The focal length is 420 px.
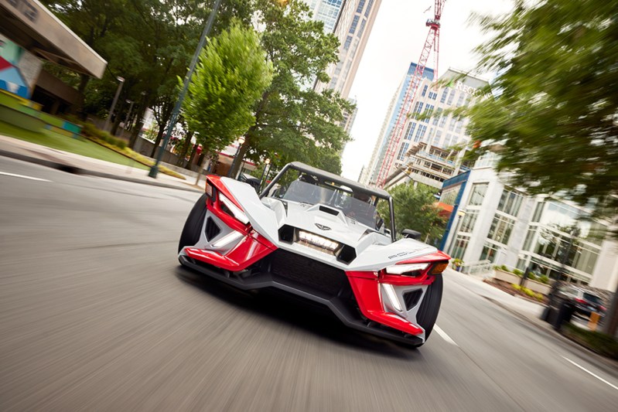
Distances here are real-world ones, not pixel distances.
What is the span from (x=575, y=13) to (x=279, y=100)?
28913mm

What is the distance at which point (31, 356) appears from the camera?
175cm

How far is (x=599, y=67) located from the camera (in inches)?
223

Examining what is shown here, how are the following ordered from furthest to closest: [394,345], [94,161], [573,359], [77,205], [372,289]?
[94,161] > [573,359] > [77,205] > [394,345] > [372,289]

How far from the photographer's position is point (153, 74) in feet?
119

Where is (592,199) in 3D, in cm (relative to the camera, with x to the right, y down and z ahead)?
(517, -11, 771)

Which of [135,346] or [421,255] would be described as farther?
[421,255]

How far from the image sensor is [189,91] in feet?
70.8

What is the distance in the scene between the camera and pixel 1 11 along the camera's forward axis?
13.3 meters

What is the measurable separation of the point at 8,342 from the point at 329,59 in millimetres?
34620

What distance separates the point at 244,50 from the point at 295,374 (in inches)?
825

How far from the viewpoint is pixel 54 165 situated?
9.41 m

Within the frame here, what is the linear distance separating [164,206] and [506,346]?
745cm

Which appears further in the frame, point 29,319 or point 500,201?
point 500,201

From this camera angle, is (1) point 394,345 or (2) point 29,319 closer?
(2) point 29,319

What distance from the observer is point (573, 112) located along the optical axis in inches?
243

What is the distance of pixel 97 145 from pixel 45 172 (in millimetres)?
16588

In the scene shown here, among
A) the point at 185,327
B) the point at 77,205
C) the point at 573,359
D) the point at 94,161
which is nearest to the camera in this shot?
the point at 185,327

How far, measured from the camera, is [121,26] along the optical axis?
34.9 meters

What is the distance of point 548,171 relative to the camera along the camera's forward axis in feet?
24.3

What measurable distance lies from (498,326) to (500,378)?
214 inches

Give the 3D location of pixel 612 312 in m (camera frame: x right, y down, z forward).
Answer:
(8.23, 2.89, 11.46)

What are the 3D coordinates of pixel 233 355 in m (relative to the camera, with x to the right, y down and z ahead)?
(-0.43, 0.85, 2.41)
